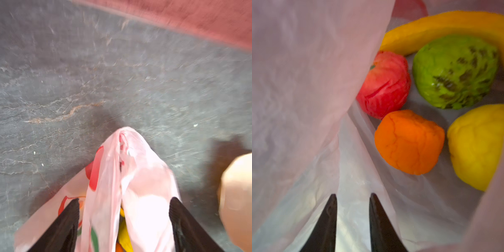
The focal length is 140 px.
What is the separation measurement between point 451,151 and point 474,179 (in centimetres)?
2.8

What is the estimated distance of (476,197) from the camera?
172mm

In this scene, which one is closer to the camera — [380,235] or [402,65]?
[380,235]

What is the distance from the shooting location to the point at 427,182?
0.182m

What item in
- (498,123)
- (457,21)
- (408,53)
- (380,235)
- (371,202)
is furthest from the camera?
(408,53)

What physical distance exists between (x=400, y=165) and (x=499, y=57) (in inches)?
4.93

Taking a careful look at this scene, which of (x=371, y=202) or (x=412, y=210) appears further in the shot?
(x=412, y=210)

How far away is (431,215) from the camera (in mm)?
177

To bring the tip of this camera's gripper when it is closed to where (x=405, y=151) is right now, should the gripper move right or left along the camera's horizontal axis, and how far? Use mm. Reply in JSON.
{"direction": "right", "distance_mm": 43}

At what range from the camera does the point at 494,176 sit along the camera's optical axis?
0.437 feet

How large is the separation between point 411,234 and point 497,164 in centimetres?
11.5

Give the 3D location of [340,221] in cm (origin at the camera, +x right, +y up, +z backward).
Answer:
(-4.8, -11.4, -17.7)

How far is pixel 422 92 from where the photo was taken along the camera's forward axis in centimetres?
16.0

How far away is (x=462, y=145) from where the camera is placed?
14.4 cm

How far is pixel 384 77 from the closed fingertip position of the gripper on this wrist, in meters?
0.108

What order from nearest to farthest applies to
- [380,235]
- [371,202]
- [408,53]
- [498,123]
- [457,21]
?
1. [380,235]
2. [371,202]
3. [498,123]
4. [457,21]
5. [408,53]

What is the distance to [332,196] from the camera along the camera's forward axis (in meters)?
0.087

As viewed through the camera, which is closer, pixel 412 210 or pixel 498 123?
pixel 498 123

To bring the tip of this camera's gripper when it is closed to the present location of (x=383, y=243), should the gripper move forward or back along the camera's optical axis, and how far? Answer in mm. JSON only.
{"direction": "back", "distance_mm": 32}

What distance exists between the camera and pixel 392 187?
18.9 centimetres

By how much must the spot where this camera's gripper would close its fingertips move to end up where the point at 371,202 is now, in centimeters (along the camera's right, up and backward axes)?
(1.5, 0.4, 0.5)

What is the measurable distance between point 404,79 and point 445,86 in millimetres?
36

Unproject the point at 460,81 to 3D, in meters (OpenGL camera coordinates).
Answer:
(0.068, 0.036, -0.135)

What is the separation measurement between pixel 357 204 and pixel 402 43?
19.4 centimetres

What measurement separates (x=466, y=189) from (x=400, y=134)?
0.099 meters

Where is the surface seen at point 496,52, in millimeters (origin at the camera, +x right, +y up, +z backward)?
(99, 60, -142)

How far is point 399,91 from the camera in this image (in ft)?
0.486
